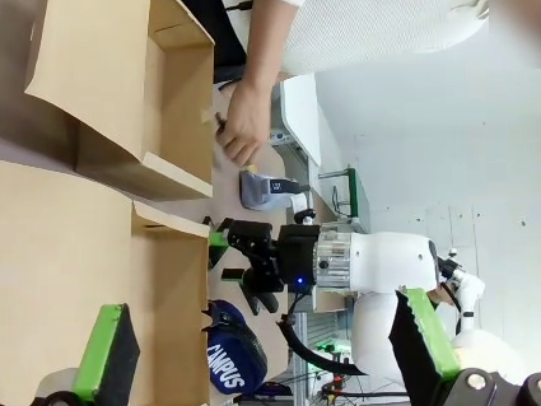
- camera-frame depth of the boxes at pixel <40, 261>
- approx. 0.30 m
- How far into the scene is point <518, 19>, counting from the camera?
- approx. 0.69 m
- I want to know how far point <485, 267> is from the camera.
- approx. 3.37 m
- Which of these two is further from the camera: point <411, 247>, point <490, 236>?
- point <490, 236>
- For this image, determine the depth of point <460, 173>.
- approx. 3.65 m
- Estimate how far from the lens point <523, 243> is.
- approx. 3.31 m
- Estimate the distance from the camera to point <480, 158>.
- approx. 3.63 m
